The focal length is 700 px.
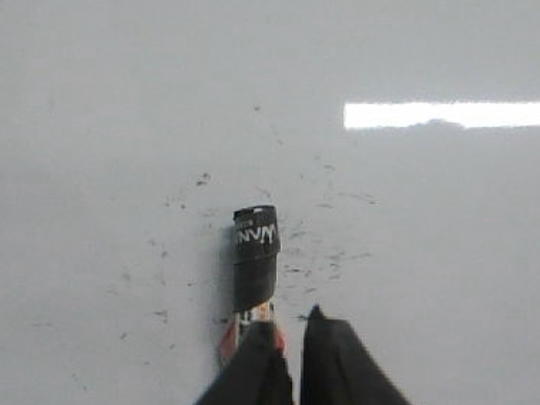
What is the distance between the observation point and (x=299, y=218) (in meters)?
0.331

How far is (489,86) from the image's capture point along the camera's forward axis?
32.1 cm

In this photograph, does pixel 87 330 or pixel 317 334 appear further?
pixel 87 330

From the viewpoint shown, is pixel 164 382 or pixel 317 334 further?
pixel 164 382

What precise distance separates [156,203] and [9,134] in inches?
2.91

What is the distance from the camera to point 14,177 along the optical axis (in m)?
0.333

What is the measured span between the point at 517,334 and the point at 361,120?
0.419ft

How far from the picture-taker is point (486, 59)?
0.320m

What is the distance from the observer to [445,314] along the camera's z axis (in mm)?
333

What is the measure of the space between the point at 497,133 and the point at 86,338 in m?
0.218

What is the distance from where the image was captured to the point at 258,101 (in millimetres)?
326

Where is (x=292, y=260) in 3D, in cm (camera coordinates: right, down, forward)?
(1.1, 2.8, 33.3)

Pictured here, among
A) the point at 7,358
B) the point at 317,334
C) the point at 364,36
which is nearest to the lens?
the point at 317,334

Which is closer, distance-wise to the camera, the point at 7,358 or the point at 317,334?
the point at 317,334

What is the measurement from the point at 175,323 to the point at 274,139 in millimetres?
99

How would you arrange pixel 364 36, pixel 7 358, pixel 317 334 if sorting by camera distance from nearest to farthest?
pixel 317 334 → pixel 364 36 → pixel 7 358

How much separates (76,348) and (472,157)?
209 mm

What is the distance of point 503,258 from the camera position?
1.081 feet

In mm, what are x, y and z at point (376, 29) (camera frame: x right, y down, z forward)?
(49, -79, 320)

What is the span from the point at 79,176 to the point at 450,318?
0.189m

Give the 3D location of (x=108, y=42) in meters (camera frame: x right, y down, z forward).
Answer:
(-0.073, -0.073, 0.325)

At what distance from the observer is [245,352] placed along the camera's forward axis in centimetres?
9.9

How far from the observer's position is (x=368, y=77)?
0.323 meters
